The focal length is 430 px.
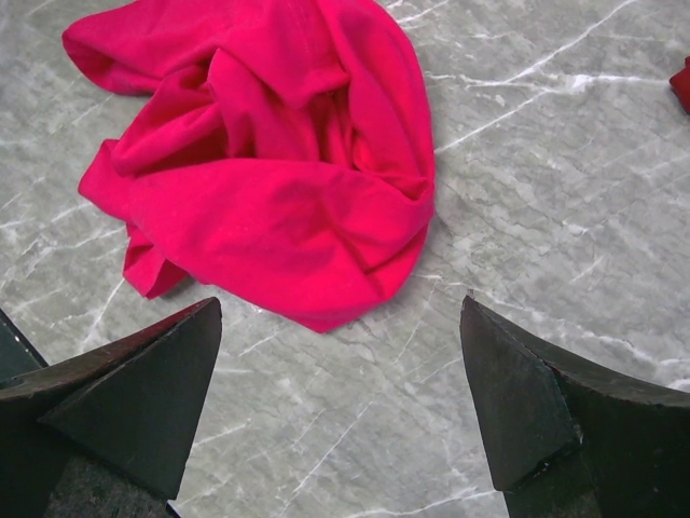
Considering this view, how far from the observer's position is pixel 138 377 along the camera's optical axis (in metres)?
0.09

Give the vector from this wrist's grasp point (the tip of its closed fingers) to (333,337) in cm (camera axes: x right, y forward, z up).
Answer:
(-0.9, 16.0, -4.0)

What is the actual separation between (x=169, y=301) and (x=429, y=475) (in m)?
0.23

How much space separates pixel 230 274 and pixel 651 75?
1.039 feet

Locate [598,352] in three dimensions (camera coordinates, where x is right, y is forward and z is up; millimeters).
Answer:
(167, 287, -65)

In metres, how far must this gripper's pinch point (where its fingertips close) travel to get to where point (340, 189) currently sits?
0.13

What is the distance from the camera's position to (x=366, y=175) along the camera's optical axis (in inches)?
10.20

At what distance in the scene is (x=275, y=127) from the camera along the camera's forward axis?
0.25 meters

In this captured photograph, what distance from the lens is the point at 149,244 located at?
30.3 cm

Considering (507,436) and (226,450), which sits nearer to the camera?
(507,436)

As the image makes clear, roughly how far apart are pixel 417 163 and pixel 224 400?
0.727 feet

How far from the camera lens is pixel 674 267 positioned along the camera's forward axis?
283mm

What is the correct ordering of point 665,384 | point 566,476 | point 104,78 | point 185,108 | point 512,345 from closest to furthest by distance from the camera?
point 566,476 → point 512,345 → point 185,108 → point 665,384 → point 104,78

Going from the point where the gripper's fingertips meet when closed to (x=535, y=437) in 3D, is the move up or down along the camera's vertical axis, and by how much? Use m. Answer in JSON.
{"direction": "down", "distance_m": 0.018}

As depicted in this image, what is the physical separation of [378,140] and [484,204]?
0.09m

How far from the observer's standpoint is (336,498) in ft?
0.99

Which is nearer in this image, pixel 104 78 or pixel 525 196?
pixel 525 196

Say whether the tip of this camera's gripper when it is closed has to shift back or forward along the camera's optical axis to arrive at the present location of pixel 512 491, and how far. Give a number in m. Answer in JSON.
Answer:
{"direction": "back", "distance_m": 0.050}

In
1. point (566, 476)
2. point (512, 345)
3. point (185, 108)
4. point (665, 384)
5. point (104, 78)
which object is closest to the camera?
point (566, 476)

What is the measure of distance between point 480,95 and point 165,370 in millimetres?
282

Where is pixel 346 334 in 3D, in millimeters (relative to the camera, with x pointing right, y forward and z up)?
(-5, 308, -56)

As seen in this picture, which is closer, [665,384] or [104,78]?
[665,384]

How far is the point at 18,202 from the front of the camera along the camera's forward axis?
1.136 ft

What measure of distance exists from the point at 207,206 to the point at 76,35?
169mm

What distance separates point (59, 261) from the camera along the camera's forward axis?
0.34 m

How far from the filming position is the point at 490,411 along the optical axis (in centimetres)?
11.5

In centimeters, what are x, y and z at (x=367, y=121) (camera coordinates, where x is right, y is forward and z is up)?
(0.9, 26.7, 8.5)
